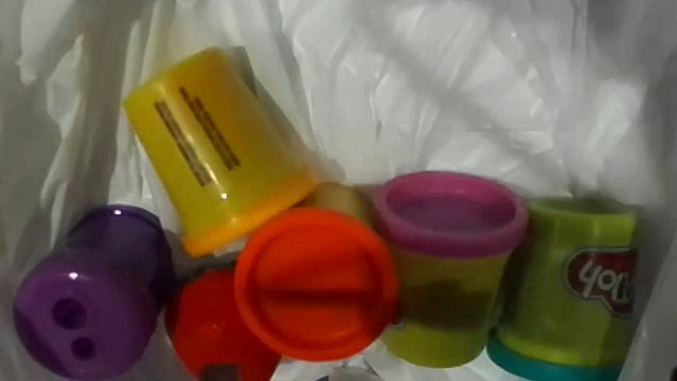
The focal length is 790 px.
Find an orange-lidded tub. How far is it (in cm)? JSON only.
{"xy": [317, 284], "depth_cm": 25.0}
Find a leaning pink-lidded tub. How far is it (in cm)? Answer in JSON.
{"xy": [448, 289], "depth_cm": 25.4}
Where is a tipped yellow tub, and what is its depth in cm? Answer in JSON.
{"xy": [211, 140], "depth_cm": 24.6}
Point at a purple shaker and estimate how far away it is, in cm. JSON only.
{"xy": [88, 317], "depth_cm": 25.6}
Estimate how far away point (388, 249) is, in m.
0.251
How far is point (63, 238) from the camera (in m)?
0.284
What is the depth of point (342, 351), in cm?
25.4
